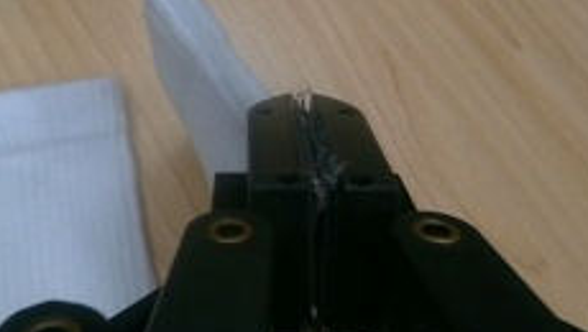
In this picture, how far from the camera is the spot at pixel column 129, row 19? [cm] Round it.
20
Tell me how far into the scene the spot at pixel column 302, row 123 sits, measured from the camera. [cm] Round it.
10
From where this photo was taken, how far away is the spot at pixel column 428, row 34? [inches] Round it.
9
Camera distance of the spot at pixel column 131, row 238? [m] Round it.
0.17
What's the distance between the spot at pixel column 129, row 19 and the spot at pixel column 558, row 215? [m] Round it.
0.18
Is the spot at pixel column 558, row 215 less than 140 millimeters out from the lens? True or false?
false
